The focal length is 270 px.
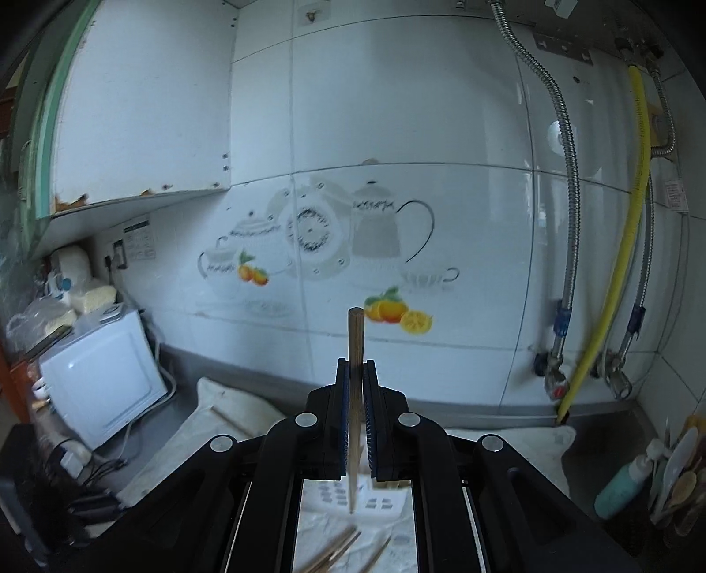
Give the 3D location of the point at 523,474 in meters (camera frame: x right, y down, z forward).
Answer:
(0.046, 0.047, 0.050)

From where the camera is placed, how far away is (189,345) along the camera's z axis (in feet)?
1.897

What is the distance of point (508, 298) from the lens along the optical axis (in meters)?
0.323

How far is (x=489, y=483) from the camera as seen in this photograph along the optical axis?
5.2 cm

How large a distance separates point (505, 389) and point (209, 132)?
0.620 m

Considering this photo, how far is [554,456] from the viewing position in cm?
33.3

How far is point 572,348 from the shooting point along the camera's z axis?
1.007 ft

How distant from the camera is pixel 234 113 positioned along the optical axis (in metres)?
0.344

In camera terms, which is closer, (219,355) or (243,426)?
(243,426)

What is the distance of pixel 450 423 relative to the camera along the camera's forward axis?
39.0 centimetres

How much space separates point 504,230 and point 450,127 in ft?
0.482

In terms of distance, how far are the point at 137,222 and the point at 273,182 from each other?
447 millimetres

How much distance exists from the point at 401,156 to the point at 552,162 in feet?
0.666

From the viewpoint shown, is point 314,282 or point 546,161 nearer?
point 546,161

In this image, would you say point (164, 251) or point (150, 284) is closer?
point (164, 251)

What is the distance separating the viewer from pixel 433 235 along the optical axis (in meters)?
0.329

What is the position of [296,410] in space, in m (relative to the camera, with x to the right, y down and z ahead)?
(-0.107, 0.211, 0.483)
